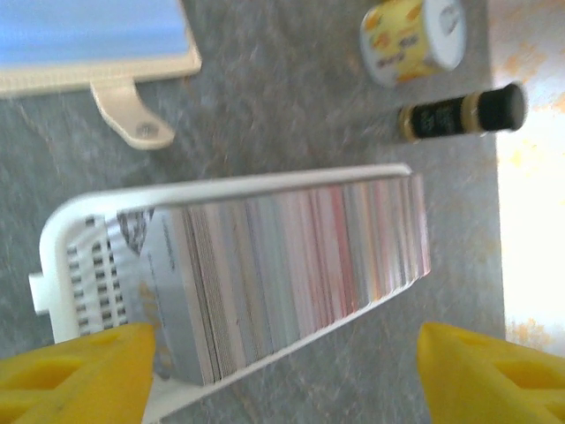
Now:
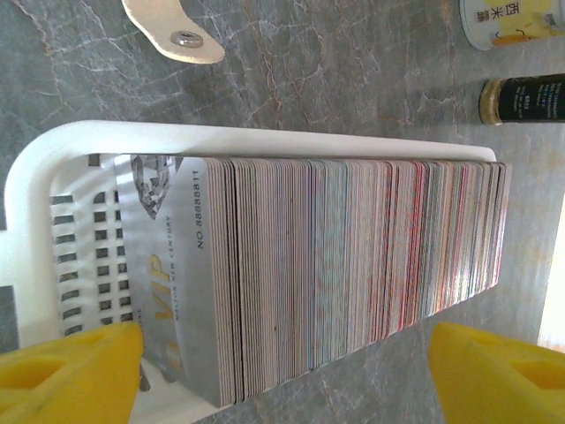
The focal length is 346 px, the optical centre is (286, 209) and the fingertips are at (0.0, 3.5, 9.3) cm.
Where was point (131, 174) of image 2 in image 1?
[118, 226]
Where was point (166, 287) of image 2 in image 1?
[153, 304]
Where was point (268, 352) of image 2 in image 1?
[235, 339]
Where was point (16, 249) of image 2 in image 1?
[50, 289]
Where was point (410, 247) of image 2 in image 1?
[340, 251]
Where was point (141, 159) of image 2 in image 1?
[125, 214]
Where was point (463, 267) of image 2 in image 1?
[392, 261]
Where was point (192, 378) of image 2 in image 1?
[180, 367]
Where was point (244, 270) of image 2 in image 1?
[207, 282]
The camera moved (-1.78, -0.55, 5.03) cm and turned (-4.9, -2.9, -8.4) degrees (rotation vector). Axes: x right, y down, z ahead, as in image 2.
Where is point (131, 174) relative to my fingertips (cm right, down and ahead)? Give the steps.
In image 1: (118, 226)
Lens distortion: small, but the shift is too small to rely on once the turn is undone
Depth by eye ≈ 12.5 cm
Right of the camera = (x − centre x) × depth / focal length = (131 − 286) × 12.5 / 346 = -5.6 cm
Down from the camera = (y − centre y) × depth / focal length = (174 − 209) × 12.5 / 346 = -1.3 cm
Offset = (right, down, depth) − fingertips = (-5.6, -1.3, 12.5) − (0.0, 3.5, 9.3) = (-5.6, -4.8, 3.2) cm
Between the fingers? no
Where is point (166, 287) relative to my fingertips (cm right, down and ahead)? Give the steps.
In image 1: (153, 304)
Lens distortion: small
With the camera's turn undone = (153, 304) rotated by (4.9, 2.9, 8.4) degrees = (165, 253)
Shift in y = 253 − 287 = -34 px
Pixels from centre = 253 − 209 = 44 px
Depth = (focal length × move down − pixels from centre × move ahead) / shift = (346 × (-0.55) − 44 × 5.03) / (-34) = (-190.3 − 221.32) / (-34) = -411.62 / (-34) = 12.1 cm
Right of the camera = (x − centre x) × depth / focal length = (166 − 286) × 12.1 / 346 = -4.2 cm
Down from the camera = (y − centre y) × depth / focal length = (287 − 209) × 12.1 / 346 = 2.7 cm
Offset = (right, down, depth) − fingertips = (-4.2, 2.7, 12.1) − (0.0, 3.5, 9.3) = (-4.2, -0.8, 2.8) cm
Between the fingers? no
